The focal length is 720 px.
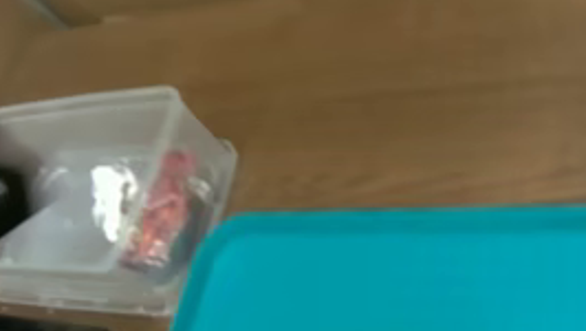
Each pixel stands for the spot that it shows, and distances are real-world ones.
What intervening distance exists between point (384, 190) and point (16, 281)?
383mm

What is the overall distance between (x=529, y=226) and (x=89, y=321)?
448mm

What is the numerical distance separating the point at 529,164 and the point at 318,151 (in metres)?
0.212

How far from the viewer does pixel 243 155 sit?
0.742 meters

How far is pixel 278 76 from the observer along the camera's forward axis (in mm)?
778

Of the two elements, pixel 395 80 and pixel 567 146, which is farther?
pixel 395 80

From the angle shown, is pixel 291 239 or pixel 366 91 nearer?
pixel 291 239

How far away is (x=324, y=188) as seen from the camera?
0.659 m

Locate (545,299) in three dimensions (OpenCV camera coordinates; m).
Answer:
(0.180, 0.095, 0.488)

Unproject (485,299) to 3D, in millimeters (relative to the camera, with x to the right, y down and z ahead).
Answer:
(144, 99, 513)

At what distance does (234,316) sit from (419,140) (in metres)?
0.225

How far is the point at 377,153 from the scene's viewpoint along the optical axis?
64.9 cm

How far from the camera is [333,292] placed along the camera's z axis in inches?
23.20

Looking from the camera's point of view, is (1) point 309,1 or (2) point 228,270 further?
(1) point 309,1

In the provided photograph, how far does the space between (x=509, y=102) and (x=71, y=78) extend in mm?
625

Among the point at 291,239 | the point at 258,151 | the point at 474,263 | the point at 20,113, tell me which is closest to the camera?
the point at 474,263

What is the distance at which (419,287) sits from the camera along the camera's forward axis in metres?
0.547

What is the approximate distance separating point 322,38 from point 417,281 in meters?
0.322

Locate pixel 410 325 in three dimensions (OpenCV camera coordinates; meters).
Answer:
(0.091, 0.122, 0.535)

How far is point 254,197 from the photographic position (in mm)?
703

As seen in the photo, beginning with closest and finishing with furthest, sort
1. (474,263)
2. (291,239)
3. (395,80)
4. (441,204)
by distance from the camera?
(474,263), (441,204), (291,239), (395,80)

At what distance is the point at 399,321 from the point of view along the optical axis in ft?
1.775

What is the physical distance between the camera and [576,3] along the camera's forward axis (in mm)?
617
